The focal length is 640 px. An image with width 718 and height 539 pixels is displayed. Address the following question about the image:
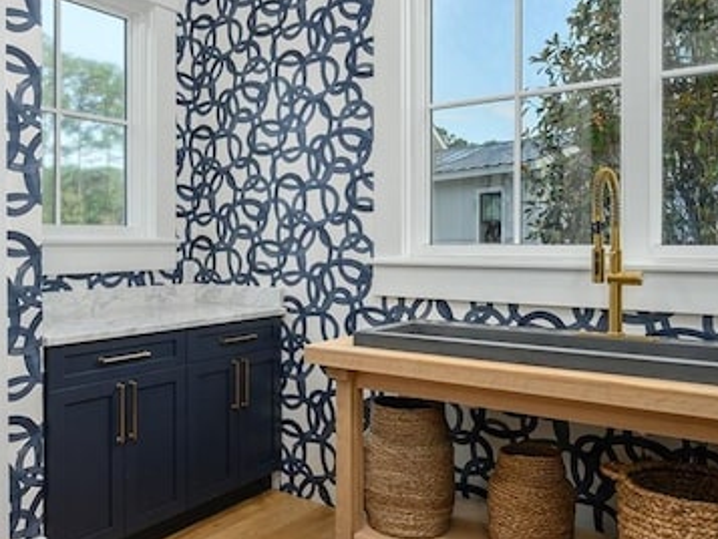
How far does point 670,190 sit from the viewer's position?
2173 mm

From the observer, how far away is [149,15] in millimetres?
3020

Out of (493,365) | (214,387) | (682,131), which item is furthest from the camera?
(214,387)

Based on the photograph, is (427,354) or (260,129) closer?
(427,354)

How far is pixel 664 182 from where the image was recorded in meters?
2.18

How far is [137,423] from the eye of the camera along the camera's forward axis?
2.33 meters

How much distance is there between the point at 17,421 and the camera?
195 cm

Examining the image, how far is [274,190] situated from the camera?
296 centimetres

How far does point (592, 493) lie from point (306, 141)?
1794mm

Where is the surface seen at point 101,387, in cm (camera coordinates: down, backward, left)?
(41, -221, 91)

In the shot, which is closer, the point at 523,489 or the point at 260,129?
the point at 523,489

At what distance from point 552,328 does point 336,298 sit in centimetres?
94

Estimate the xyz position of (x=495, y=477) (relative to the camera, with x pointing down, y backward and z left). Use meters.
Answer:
(0.64, -2.02, -0.42)

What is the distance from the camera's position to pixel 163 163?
3.07m

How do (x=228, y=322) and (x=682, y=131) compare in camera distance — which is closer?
(x=682, y=131)

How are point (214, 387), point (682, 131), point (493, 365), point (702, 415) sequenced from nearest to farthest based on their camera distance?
point (702, 415), point (493, 365), point (682, 131), point (214, 387)

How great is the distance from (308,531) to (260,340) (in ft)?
2.72

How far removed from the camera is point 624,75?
219 centimetres

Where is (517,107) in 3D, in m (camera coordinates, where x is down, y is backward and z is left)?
(-0.61, -2.45, -0.59)

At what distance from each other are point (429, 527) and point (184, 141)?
7.01ft

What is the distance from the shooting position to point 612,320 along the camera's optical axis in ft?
6.66

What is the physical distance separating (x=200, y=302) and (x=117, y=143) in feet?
2.82

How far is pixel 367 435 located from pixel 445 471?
0.93ft
